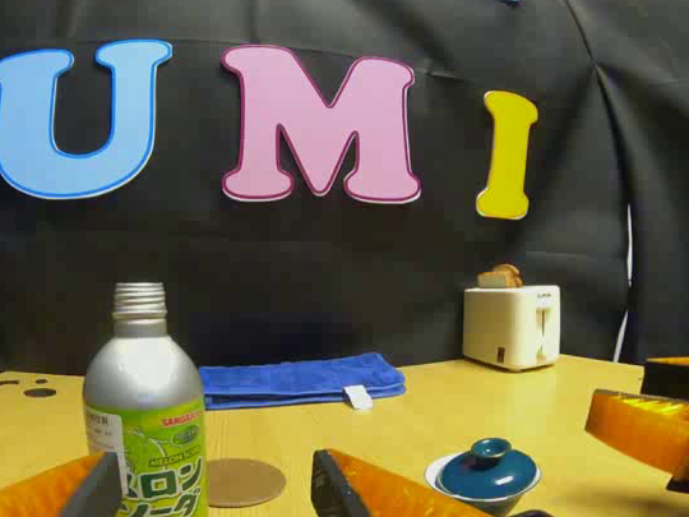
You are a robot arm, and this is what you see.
Give the pixel coordinates of a teal teacup.
=> (481, 474)
Give a pixel on the round brown coaster, and its distance along the optical axis in cm.
=> (246, 480), 25.7 cm
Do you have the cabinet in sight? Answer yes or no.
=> No
